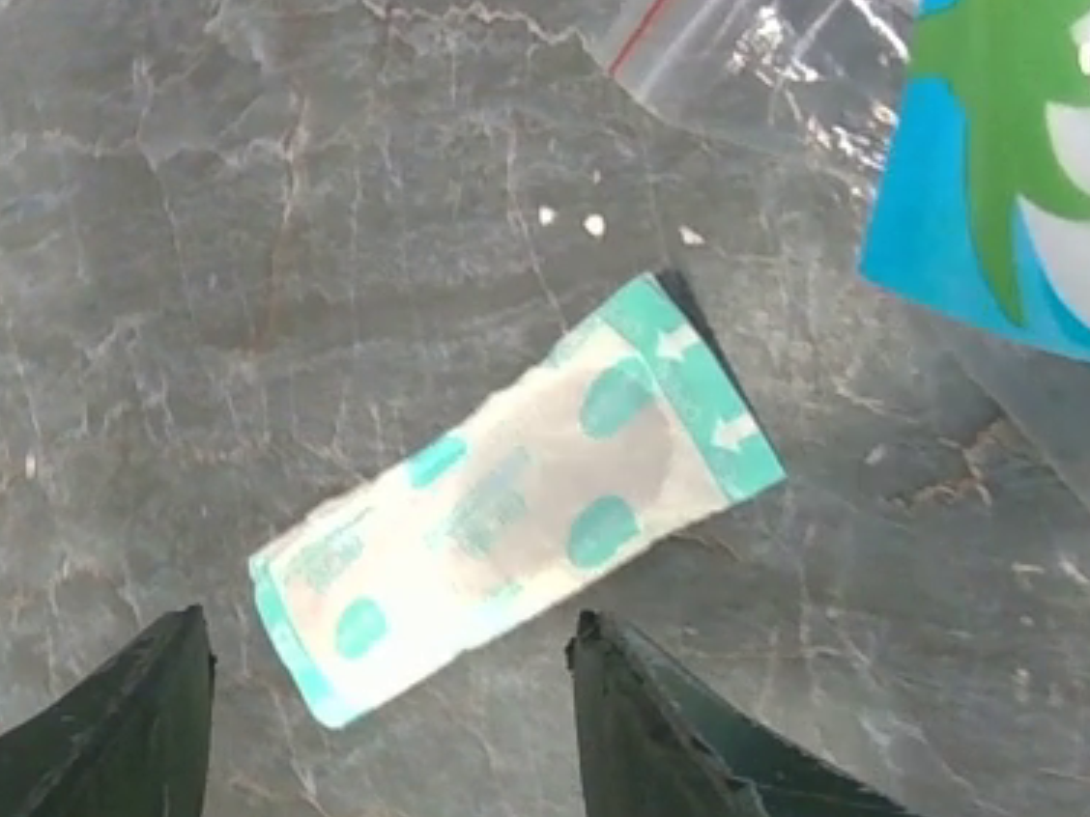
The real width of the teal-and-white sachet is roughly 1.2 inches.
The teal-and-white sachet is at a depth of 6.8 inches.
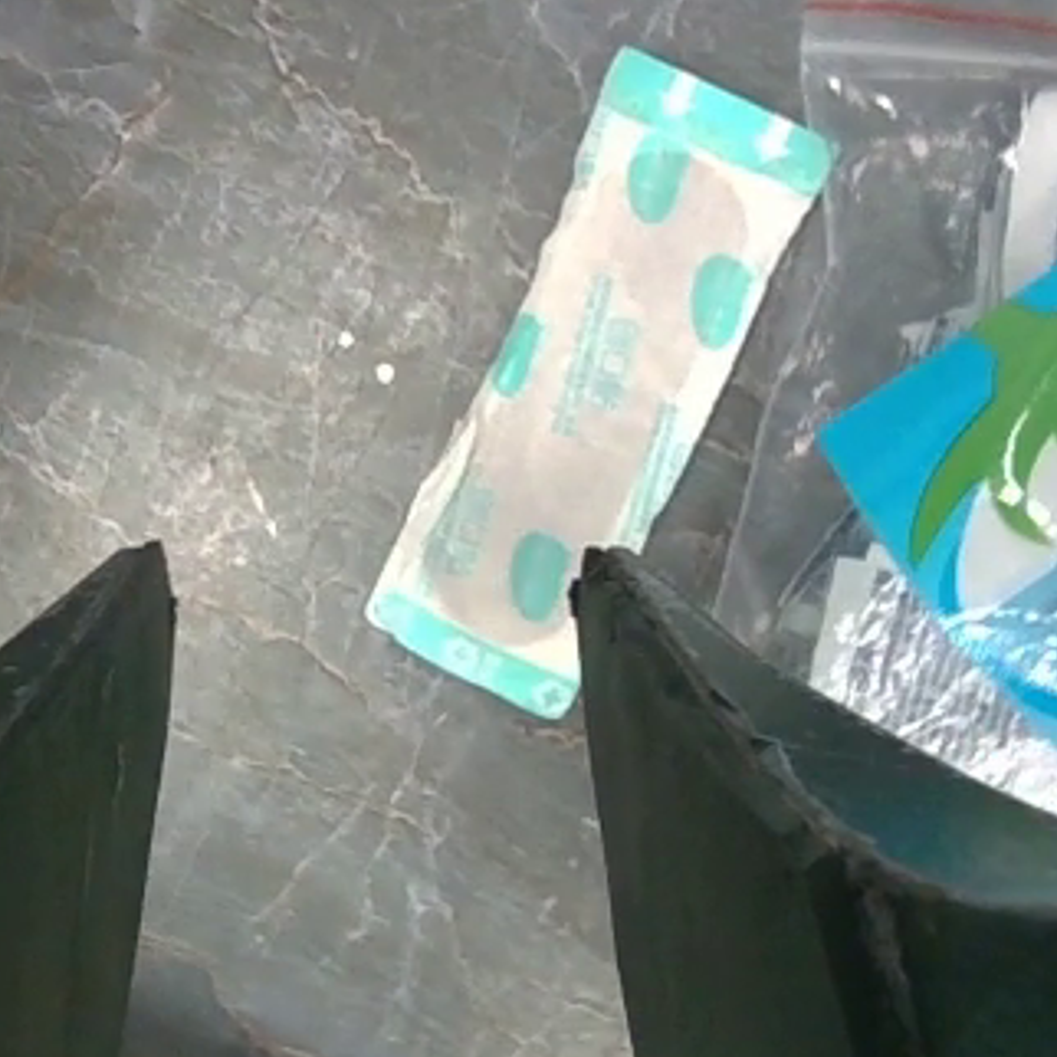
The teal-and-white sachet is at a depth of 7.4 inches.
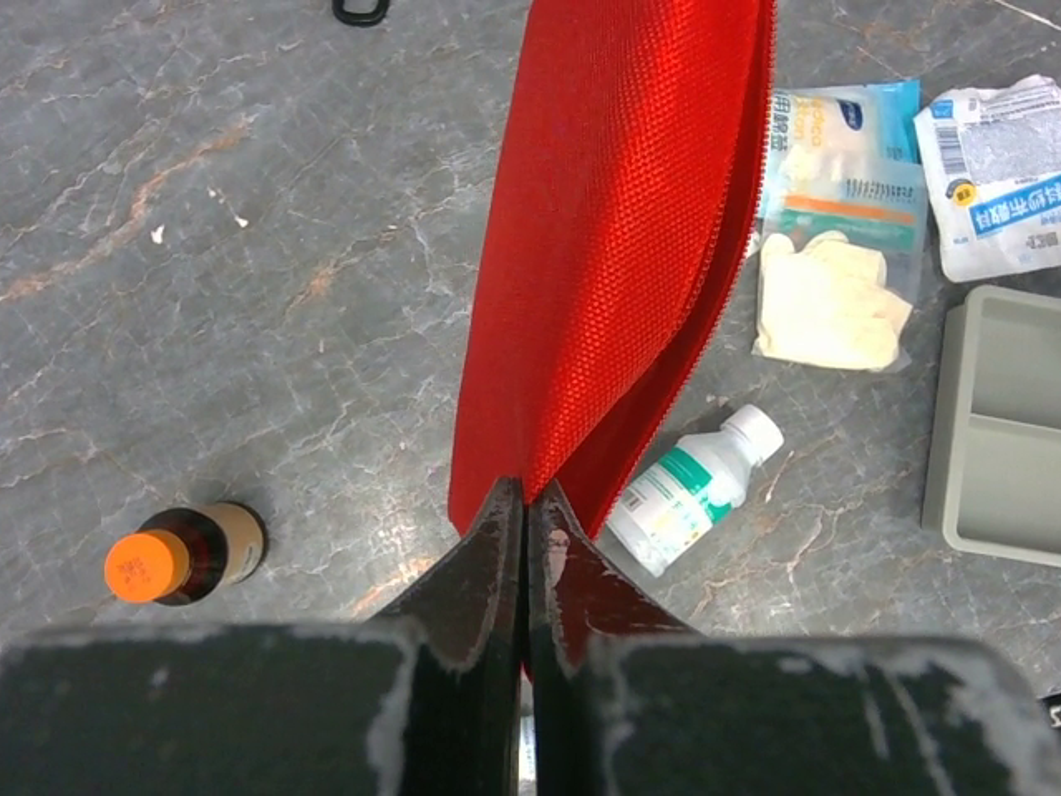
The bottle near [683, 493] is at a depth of 14.1 inches.
